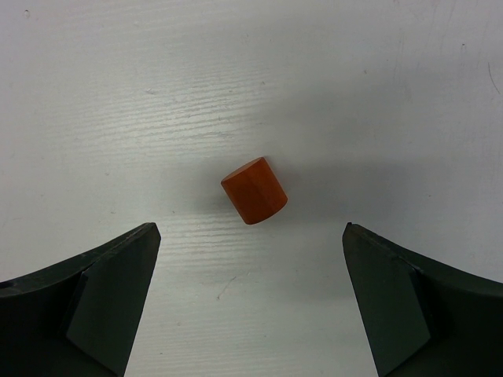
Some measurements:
lateral offset of the small reddish-orange wooden block from the gripper fingers? Reply in plain English.
Answer: The lateral offset of the small reddish-orange wooden block from the gripper fingertips is 0.4 cm right.
How far should the end effector advance along its axis to be level with the small reddish-orange wooden block? Reply in plain English.
Answer: Along the gripper's pointing direction, the small reddish-orange wooden block lies ahead of the fingertips by 2.7 cm.
